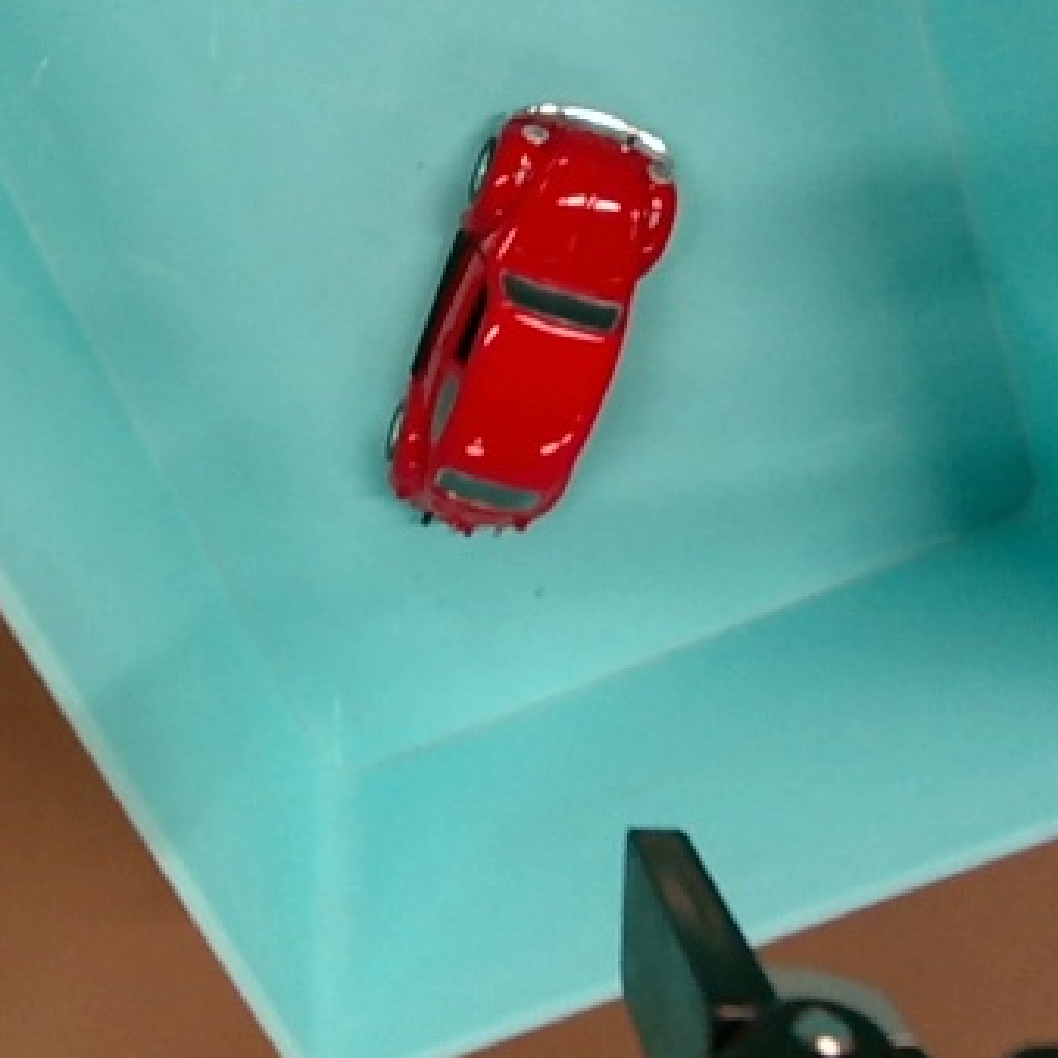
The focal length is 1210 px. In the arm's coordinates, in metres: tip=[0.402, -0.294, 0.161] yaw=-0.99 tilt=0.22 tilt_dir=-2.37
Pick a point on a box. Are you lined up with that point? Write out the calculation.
Box: pixel (135, 39)
Going straight down, the gripper lands at: (285, 438)
Error right in the picture ≈ -0.032 m
Error up in the picture ≈ 0.102 m
Picture right, in the arm's axes = (cos(yaw), sin(yaw)) = (cos(-0.99), sin(-0.99)) = (0.549, -0.836)
Picture up, in the arm's axes = (-sin(yaw), cos(yaw)) = (0.836, 0.549)
Move = error right × picture right + error up × picture up = -0.032 × (0.549, -0.836) + 0.102 × (0.836, 0.549) = (0.068, 0.083) m
New position = tip + move = (0.402, -0.294) + (0.068, 0.083) = (0.470, -0.211) m
Distance to move = √(0.068² + 0.083²) = 0.107 m
Lined up (within 0.02 m)? 0.107 ≥ 0.02, so no
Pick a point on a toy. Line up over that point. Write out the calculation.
Toy: pixel (529, 319)
Going straight down, the gripper lands at: (285, 438)
Error right in the picture ≈ 0.057 m
Error up in the picture ≈ 0.041 m
Picture right, in the arm's axes = (cos(yaw), sin(yaw)) = (cos(-0.99), sin(-0.99)) = (0.549, -0.836)
Picture up, in the arm's axes = (-sin(yaw), cos(yaw)) = (0.836, 0.549)
Move = error right × picture right + error up × picture up = 0.057 × (0.549, -0.836) + 0.041 × (0.836, 0.549) = (0.066, -0.025) m
New position = tip + move = (0.402, -0.294) + (0.066, -0.025) = (0.468, -0.319) m
Distance to move = √(0.066² + (-0.025)²) = 0.071 m
Lined up already (within 0.02 m)? 0.071 ≥ 0.02, so no
